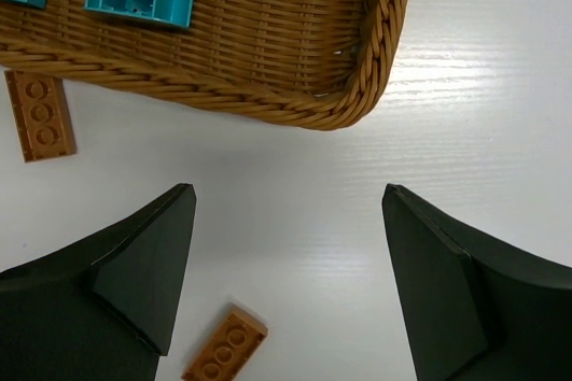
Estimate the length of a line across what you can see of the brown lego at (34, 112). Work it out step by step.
Actual size ≈ 3.5 cm
Endpoints: (15, 117), (66, 106)
Apparent size = √((66 − 15)² + (117 − 106)²) = 52 px
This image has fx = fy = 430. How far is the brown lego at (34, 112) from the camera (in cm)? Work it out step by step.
Distance = focal length × actual size ÷ apparent size = 430 × 3.5 ÷ 52 = 28.9 cm
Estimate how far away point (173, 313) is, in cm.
12.2
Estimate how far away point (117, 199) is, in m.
0.30
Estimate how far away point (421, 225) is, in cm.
10.7
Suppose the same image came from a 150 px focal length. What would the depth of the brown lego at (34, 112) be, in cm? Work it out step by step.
Distance = focal length × actual size ÷ apparent size = 150 × 3.5 ÷ 52 = 10.1 cm
